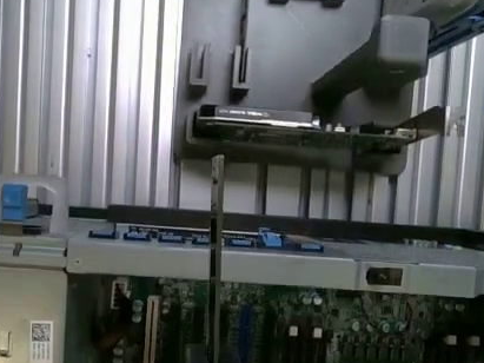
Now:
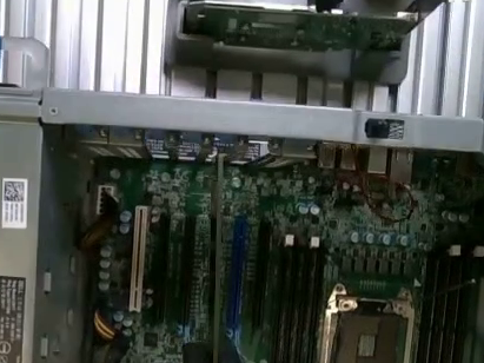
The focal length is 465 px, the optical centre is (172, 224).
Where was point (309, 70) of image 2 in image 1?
[312, 162]
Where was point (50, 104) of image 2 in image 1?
[74, 255]
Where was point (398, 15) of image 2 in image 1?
[397, 132]
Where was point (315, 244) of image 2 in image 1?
[317, 335]
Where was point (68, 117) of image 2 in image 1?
[91, 267]
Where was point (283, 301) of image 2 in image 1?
out of view
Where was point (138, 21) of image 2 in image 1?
[149, 116]
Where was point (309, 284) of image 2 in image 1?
out of view
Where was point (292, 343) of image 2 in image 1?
out of view
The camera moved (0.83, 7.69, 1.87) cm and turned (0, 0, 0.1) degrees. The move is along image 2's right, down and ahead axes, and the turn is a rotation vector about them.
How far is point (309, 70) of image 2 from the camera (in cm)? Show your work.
Same point in image 1: (312, 162)
Lens distortion: small
Without the rotation = (312, 162) rotated by (0, 0, -0.1) degrees = (312, 162)
Parallax in y = 162 − 70 = 92 px
Pixels from centre = 162 − 224 = -62 px
Depth = (focal length × move down − pixels from centre × move ahead) ÷ parallax = (465 × 7.69 − (-62) × 1.87) ÷ 92 = (3575.85 − (-115.94)) ÷ 92 = 3691.79 ÷ 92 = 40.1 cm
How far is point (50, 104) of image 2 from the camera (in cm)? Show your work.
Same point in image 1: (74, 255)
Lens distortion: small
Without the rotation = (74, 255) rotated by (0, 0, -0.1) degrees = (74, 255)
Parallax in y = 255 − 104 = 151 px
Pixels from centre = 255 − 224 = 31 px
Depth = (focal length × move down − pixels from centre × move ahead) ÷ parallax = (465 × 7.69 − 31 × 1.87) ÷ 151 = (3575.85 − 57.97) ÷ 151 = 3517.88 ÷ 151 = 23.3 cm
